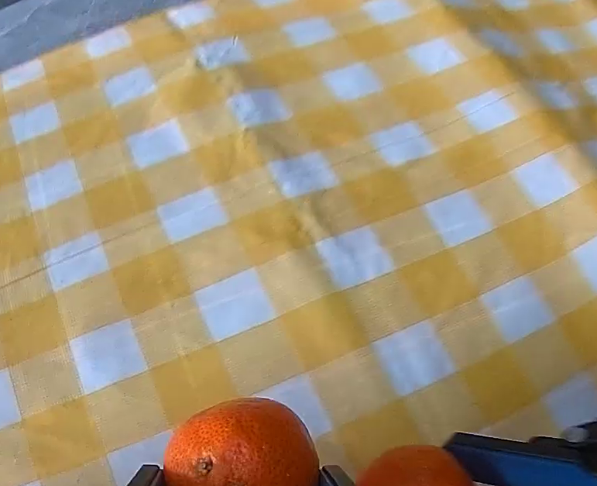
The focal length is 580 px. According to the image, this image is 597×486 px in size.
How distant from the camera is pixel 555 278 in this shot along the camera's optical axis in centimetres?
28.1

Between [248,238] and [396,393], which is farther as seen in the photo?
[248,238]

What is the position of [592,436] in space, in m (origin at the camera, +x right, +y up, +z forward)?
(0.096, -0.057, 0.161)

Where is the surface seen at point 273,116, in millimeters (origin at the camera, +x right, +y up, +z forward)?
(-13, 74, 331)

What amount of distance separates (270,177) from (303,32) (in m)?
0.134

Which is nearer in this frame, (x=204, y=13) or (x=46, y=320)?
(x=46, y=320)

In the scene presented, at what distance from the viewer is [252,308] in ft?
0.865

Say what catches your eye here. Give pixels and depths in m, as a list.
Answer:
- counter (244, 174): 0.306 m

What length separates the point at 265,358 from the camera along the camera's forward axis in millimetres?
250

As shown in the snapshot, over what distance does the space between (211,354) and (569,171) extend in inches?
8.98

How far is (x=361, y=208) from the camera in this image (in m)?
0.298

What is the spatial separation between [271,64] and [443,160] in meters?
0.123

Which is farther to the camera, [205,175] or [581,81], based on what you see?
[581,81]

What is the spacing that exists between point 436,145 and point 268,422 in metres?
0.228

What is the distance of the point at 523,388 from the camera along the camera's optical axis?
0.248 metres

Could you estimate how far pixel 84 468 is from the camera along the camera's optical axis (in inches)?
8.57

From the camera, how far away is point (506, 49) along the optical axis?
14.93 inches

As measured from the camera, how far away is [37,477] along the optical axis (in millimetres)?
214
